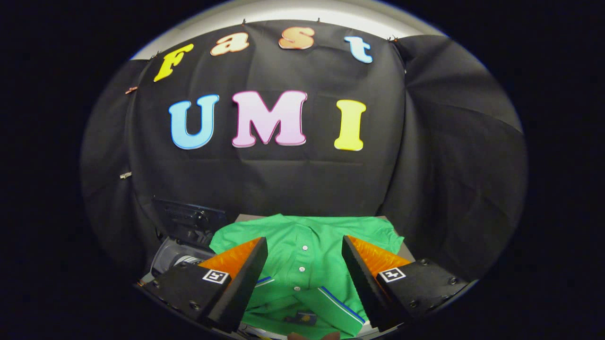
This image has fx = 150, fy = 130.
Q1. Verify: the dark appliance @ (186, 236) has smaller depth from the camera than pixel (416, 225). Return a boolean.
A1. True

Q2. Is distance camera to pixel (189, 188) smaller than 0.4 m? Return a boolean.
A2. False

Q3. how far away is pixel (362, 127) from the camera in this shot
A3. Approx. 0.721 m.

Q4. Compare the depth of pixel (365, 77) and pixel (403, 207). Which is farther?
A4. Pixel (403, 207).

